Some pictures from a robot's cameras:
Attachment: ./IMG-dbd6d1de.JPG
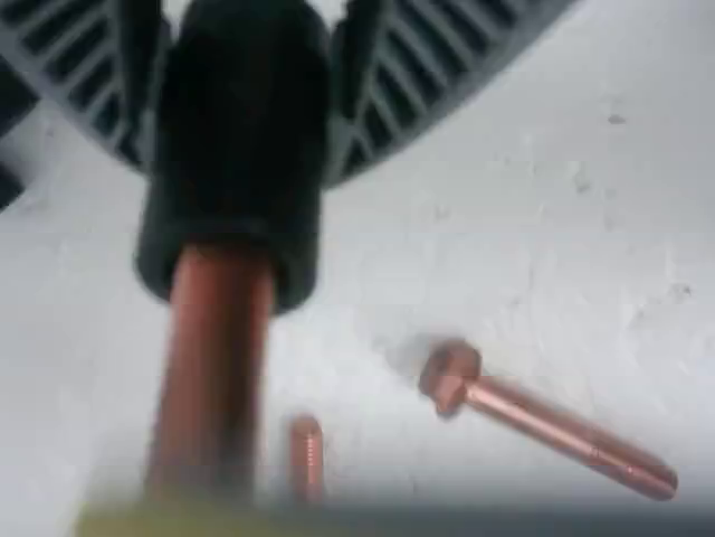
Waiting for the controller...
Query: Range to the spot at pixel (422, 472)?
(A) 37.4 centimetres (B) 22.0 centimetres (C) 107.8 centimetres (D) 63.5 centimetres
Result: (B) 22.0 centimetres
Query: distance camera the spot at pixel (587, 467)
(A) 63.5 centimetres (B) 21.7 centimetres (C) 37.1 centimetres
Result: (B) 21.7 centimetres
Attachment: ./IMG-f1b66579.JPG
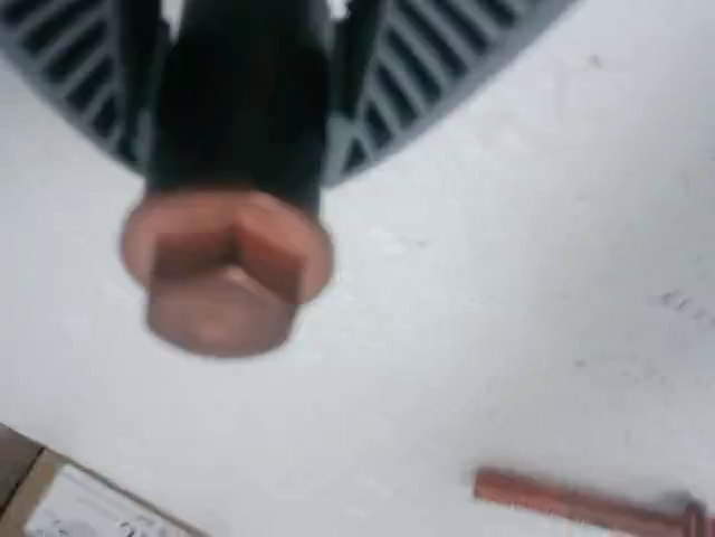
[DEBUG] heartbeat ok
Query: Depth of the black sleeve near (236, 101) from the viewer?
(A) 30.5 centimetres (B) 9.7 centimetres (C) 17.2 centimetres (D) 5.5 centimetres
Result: (B) 9.7 centimetres
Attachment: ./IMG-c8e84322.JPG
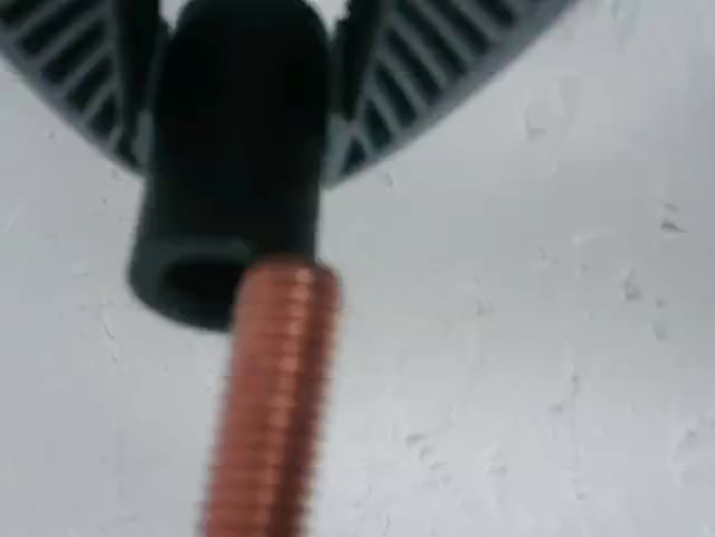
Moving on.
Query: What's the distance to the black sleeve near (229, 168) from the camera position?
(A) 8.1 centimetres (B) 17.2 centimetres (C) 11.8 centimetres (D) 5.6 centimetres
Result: (D) 5.6 centimetres
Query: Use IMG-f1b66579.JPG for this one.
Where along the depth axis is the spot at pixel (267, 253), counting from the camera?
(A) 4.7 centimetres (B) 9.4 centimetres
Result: (B) 9.4 centimetres
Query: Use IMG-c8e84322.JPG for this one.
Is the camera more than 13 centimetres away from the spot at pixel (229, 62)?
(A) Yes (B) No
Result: (B) No
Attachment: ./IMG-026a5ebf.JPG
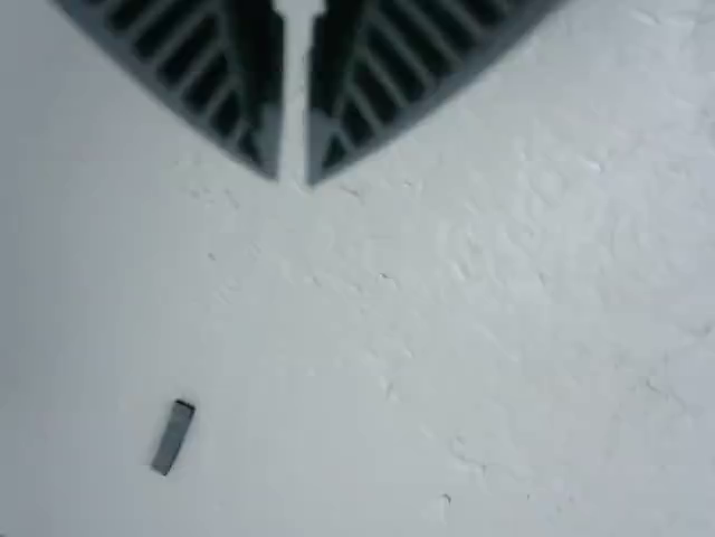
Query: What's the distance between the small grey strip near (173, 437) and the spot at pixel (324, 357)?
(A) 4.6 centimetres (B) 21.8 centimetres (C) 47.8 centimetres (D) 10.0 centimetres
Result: (D) 10.0 centimetres
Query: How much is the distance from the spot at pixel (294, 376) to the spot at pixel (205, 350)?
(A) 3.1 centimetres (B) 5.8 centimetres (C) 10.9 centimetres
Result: (B) 5.8 centimetres
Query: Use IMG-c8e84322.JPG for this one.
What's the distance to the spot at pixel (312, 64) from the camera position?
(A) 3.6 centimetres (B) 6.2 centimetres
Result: (B) 6.2 centimetres
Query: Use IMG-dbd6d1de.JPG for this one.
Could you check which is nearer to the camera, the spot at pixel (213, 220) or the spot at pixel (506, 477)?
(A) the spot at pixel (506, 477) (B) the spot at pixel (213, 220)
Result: (B) the spot at pixel (213, 220)
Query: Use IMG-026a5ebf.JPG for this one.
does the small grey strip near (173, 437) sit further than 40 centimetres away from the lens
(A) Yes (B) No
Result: (B) No
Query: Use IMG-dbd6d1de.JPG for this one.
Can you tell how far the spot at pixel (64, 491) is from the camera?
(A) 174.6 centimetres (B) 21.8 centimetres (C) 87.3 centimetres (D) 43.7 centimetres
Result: (B) 21.8 centimetres
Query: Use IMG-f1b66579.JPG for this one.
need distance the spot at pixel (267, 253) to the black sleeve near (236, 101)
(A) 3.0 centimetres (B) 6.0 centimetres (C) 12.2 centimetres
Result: (A) 3.0 centimetres
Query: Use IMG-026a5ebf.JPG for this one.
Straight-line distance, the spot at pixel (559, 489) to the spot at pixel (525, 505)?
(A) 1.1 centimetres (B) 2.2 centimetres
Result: (B) 2.2 centimetres
